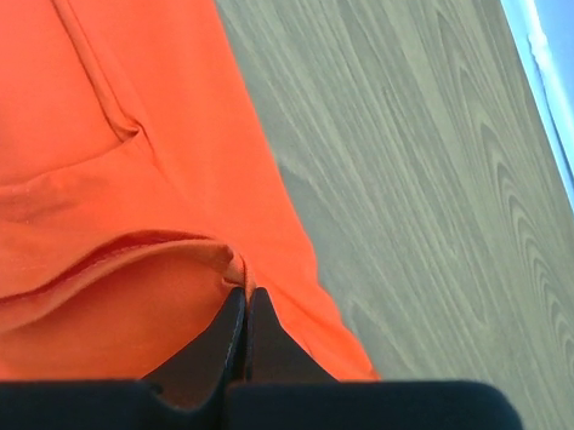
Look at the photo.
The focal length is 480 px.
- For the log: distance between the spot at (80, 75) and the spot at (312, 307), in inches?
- A straight line from the spot at (80, 75) to the spot at (312, 307) would be 7.2 in long.
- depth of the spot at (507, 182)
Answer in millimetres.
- In camera coordinates, the spot at (507, 182) has a depth of 394 mm.
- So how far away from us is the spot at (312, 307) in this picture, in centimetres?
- The distance between the lens and the spot at (312, 307) is 29.3 cm.
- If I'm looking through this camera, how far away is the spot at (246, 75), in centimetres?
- The depth of the spot at (246, 75) is 29.0 cm.
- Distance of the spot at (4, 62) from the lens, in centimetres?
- The depth of the spot at (4, 62) is 22.9 cm.
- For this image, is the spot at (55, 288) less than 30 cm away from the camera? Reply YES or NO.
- YES
